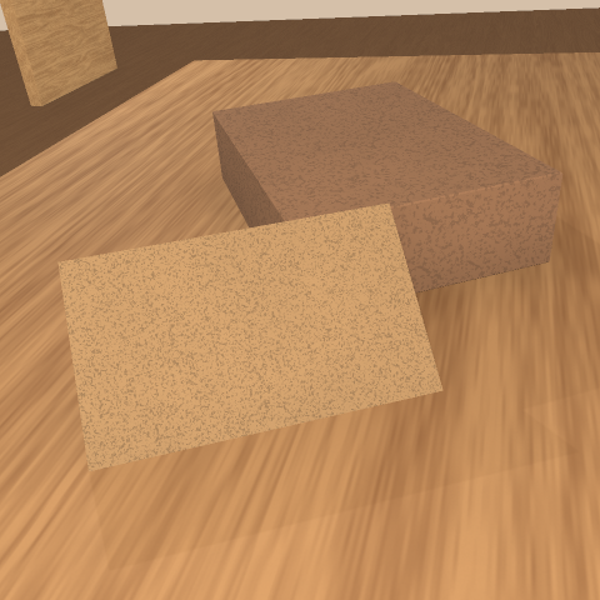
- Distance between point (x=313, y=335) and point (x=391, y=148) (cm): 16 centimeters
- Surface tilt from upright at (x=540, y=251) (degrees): 0°
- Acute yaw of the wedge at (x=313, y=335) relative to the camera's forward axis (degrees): 79°
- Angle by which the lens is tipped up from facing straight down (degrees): 57°
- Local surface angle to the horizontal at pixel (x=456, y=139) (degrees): 0°
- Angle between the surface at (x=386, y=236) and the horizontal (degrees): 43°
